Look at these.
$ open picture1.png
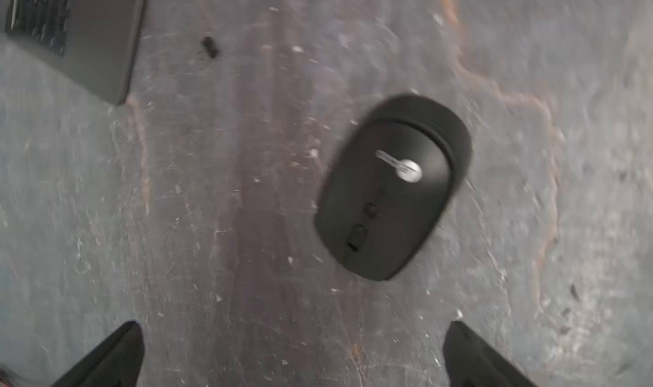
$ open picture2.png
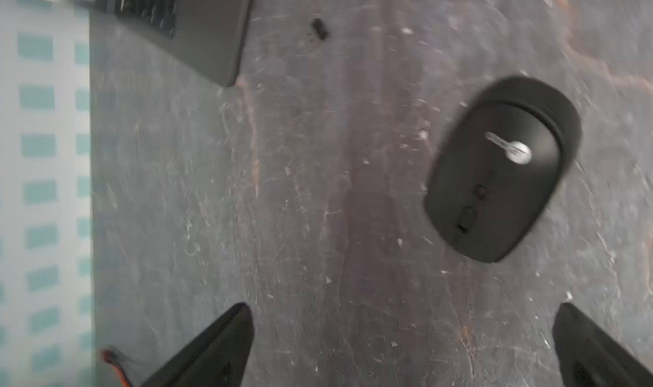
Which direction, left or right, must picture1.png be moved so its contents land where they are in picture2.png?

right

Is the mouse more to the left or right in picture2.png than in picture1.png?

right

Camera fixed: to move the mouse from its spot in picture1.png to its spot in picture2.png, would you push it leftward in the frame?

no

